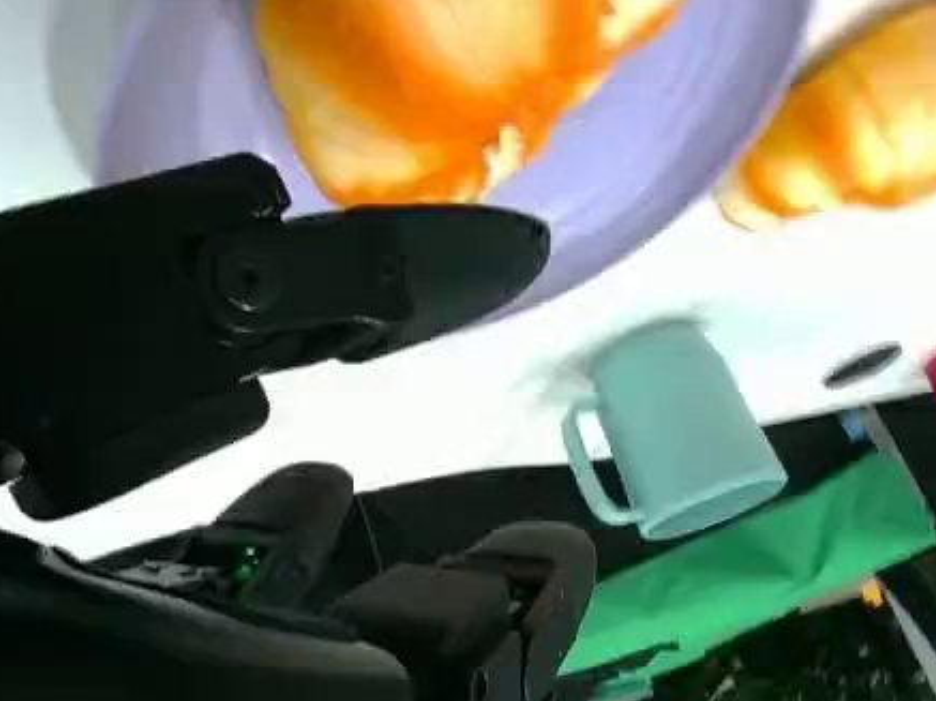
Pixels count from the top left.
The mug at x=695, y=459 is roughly 0.096m across.
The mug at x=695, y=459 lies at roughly 0.422m from the camera.
